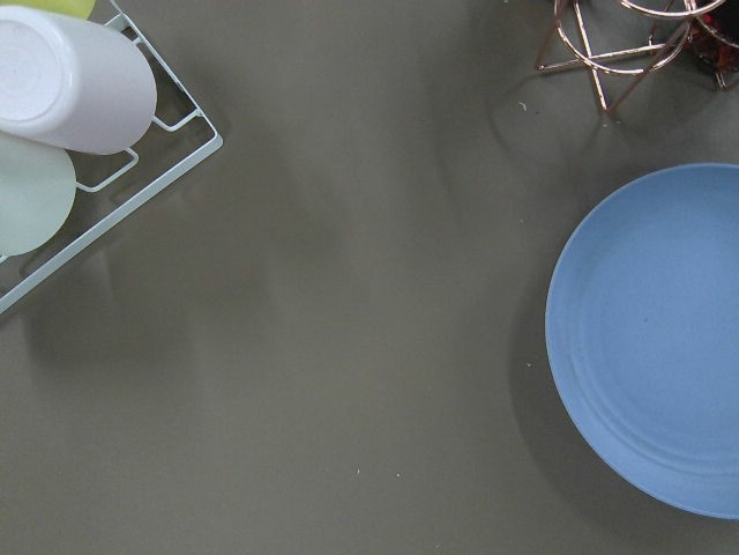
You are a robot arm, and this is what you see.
lens-to-spot at (597, 412) distance (millimeters)	355
depth of the spot at (583, 330) (millimeters)	366
the spot at (476, 393) farther than the spot at (2, 37) by (millimeters)	128
camera range to the spot at (494, 345) (millimeters)	374
the spot at (169, 490) distance to camera (millimeters)	370
